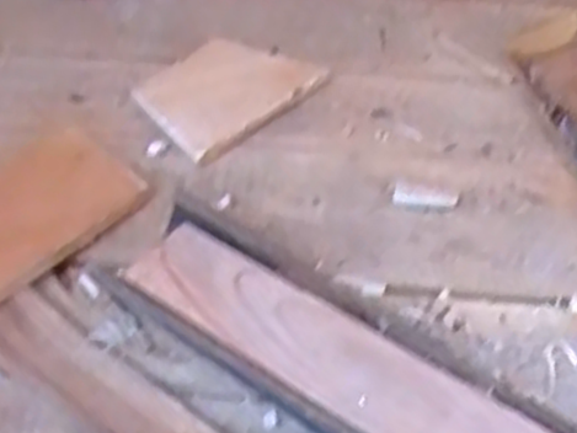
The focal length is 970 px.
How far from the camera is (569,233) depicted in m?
0.71

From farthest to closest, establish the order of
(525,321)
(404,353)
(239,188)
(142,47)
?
(142,47) → (239,188) → (525,321) → (404,353)

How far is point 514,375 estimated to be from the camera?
65.4 cm

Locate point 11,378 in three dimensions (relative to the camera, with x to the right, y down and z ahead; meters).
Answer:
(-0.188, 0.110, 0.663)

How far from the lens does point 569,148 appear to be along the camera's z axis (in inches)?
29.80

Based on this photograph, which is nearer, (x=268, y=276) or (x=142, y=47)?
(x=268, y=276)

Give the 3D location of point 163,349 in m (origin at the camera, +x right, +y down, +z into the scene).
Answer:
(-0.088, 0.094, 0.684)

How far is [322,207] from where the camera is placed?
0.74m

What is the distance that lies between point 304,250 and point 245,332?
0.11 metres

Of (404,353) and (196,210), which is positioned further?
(196,210)

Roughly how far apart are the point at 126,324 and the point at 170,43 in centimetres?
28.5

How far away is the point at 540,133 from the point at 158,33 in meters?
0.34

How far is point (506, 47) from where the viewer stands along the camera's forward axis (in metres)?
0.83

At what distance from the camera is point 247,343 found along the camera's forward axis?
2.028ft

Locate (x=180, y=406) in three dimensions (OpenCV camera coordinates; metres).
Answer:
(-0.070, 0.124, 0.635)

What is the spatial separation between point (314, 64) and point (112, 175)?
0.643 feet

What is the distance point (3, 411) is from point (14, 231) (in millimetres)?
132

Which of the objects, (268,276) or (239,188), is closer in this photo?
(268,276)

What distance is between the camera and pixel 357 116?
2.619 feet

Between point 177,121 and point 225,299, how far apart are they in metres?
0.20

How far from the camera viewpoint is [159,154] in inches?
30.51

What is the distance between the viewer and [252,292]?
25.12 inches

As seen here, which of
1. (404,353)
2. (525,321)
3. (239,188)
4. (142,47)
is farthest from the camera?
(142,47)
